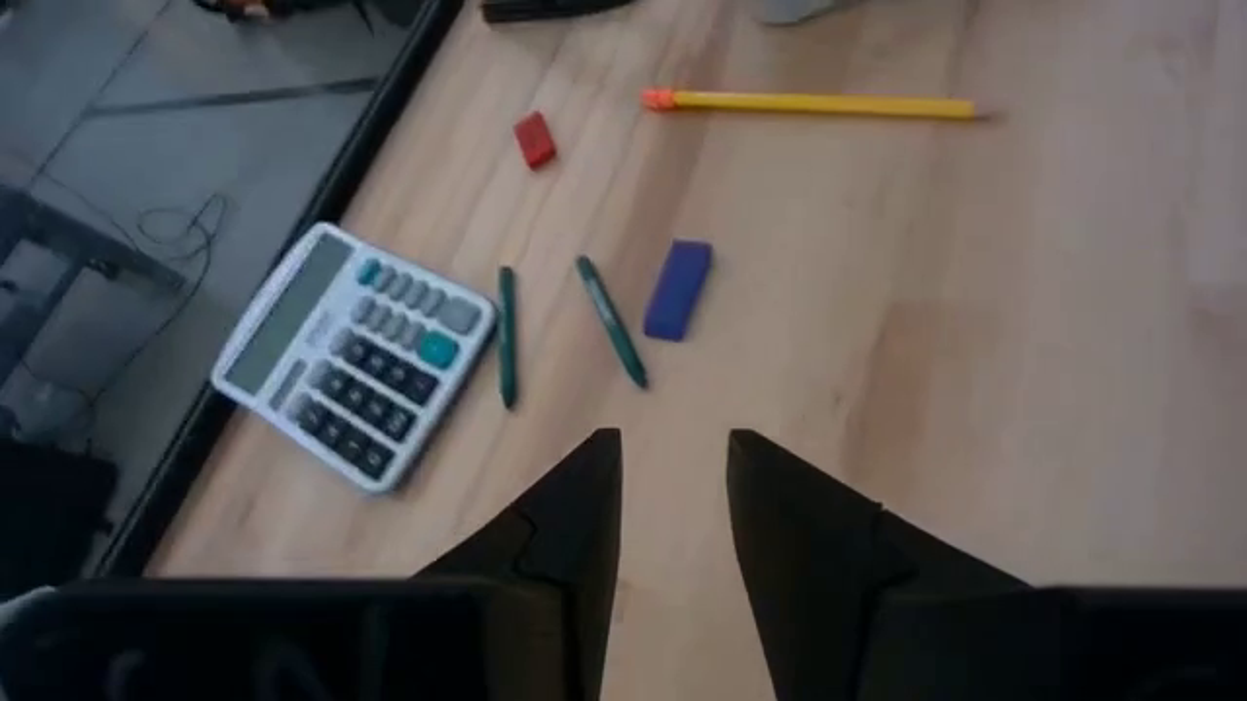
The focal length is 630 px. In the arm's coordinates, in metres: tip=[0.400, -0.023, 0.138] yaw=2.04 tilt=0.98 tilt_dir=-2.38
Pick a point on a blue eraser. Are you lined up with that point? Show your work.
Blue eraser: at (673, 300)
Where the gripper would land if lowered vertically: (821, 613)
Error right in the image ≈ -0.044 m
Error up in the image ≈ 0.140 m
Image right, in the arm's axes = (cos(yaw), sin(yaw)) = (cos(2.04), sin(2.04)) = (-0.452, 0.892)
Image up, in the arm's axes = (-sin(yaw), cos(yaw)) = (-0.892, -0.452)
Move = error right × image right + error up × image up = -0.044 × (-0.452, 0.892) + 0.140 × (-0.892, -0.452) = (-0.105, -0.103) m
New position = tip + move = (0.400, -0.023) + (-0.105, -0.103) = (0.295, -0.126) m
Length of the move = √((-0.105)² + (-0.103)²) = 0.147 m
Lined up (within 0.02 m)? 0.147 ≥ 0.02, so no
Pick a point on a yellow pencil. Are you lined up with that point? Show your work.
Yellow pencil: at (659, 98)
Where the gripper would land if lowered vertically: (821, 613)
Error right in the image ≈ -0.041 m
Error up in the image ≈ 0.275 m
Image right, in the arm's axes = (cos(yaw), sin(yaw)) = (cos(2.04), sin(2.04)) = (-0.452, 0.892)
Image up, in the arm's axes = (-sin(yaw), cos(yaw)) = (-0.892, -0.452)
Move = error right × image right + error up × image up = -0.041 × (-0.452, 0.892) + 0.275 × (-0.892, -0.452) = (-0.227, -0.161) m
New position = tip + move = (0.400, -0.023) + (-0.227, -0.161) = (0.173, -0.184) m
Length of the move = √((-0.227)² + (-0.161)²) = 0.278 m
Lined up (within 0.02 m)? 0.278 ≥ 0.02, so no
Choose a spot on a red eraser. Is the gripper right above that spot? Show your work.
Red eraser: at (534, 137)
Where the gripper would land if lowered vertically: (821, 613)
Error right in the image ≈ -0.126 m
Error up in the image ≈ 0.287 m
Image right, in the arm's axes = (cos(yaw), sin(yaw)) = (cos(2.04), sin(2.04)) = (-0.452, 0.892)
Image up, in the arm's axes = (-sin(yaw), cos(yaw)) = (-0.892, -0.452)
Move = error right × image right + error up × image up = -0.126 × (-0.452, 0.892) + 0.287 × (-0.892, -0.452) = (-0.199, -0.242) m
New position = tip + move = (0.400, -0.023) + (-0.199, -0.242) = (0.201, -0.265) m
Length of the move = √((-0.199)² + (-0.242)²) = 0.313 m
Lined up (within 0.02 m)? 0.313 ≥ 0.02, so no
